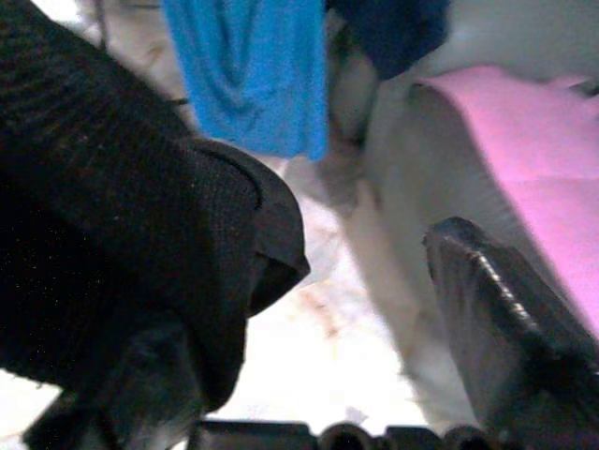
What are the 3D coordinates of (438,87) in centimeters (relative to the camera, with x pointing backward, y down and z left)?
(-65.8, -23.1, -24.3)

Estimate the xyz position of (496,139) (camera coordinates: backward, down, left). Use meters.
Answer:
(-0.613, -0.132, -0.322)

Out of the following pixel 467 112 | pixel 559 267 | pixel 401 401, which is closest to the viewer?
pixel 559 267

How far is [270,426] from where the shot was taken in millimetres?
60

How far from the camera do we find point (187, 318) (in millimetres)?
68

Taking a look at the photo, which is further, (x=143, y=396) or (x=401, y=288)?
(x=401, y=288)

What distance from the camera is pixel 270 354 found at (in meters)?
0.779

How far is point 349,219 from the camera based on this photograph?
3.348 feet

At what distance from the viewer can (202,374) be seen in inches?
2.83

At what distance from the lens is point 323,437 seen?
0.061 m

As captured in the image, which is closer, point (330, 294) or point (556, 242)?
point (556, 242)

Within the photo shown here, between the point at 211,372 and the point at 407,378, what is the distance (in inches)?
32.68

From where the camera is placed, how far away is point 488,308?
0.226ft

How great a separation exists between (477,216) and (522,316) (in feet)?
1.969

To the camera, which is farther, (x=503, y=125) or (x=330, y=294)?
(x=330, y=294)

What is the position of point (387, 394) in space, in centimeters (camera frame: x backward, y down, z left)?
(-77.7, 35.7, -18.4)

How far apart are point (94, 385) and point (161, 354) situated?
0.038ft

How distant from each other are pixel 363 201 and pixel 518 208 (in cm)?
54.5

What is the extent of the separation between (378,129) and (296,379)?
1.896 ft

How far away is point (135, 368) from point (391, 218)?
34.41 inches

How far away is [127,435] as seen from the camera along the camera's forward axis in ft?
0.227

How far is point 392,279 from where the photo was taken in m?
0.931

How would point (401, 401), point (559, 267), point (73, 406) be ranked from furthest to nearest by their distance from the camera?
point (401, 401) > point (559, 267) > point (73, 406)
